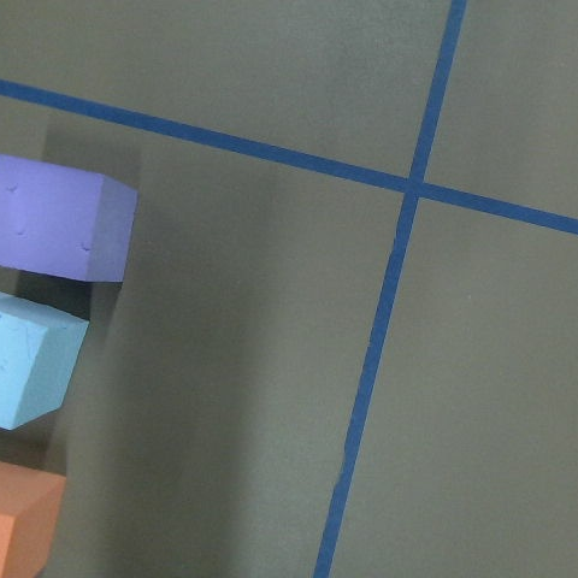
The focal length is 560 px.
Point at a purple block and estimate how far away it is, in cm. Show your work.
Position in the image: (55, 219)
Edges: (47, 273), (67, 168)
Span in pixels = sqrt((67 - 47)**2 + (273 - 168)**2) = 107 px
Physical span ~ 5.8 cm
Depth = focal length * physical span / span in pixels = 560 * 5.8 / 107 = 30.4 cm
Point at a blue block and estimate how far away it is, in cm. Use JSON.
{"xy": [16, 346], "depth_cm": 29.8}
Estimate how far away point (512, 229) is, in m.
0.377
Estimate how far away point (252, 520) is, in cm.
37.3
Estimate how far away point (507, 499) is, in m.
0.381
